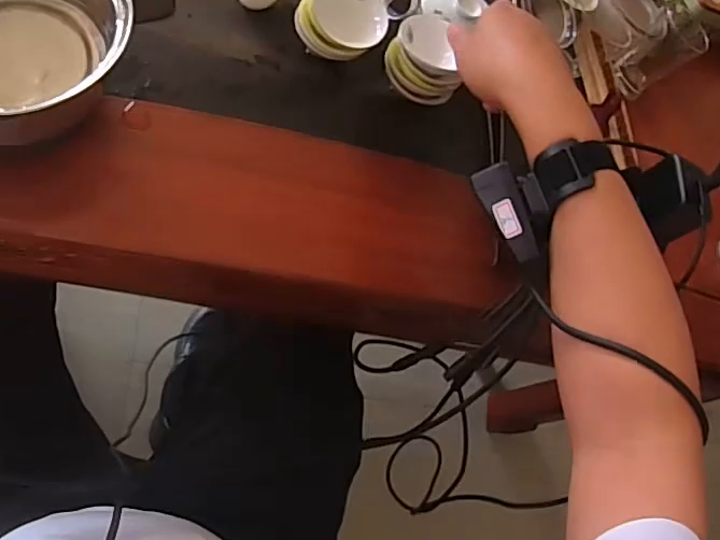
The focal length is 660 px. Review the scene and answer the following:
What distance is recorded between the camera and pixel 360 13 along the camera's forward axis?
549mm

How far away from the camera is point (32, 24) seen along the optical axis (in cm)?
42.3

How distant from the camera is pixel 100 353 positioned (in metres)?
1.097

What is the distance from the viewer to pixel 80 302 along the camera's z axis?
110.1 cm

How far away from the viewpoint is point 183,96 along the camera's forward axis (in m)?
0.508

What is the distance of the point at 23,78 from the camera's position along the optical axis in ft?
1.384

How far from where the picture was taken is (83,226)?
488mm

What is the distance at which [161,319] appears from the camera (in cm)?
120.8

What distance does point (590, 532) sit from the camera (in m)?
0.338
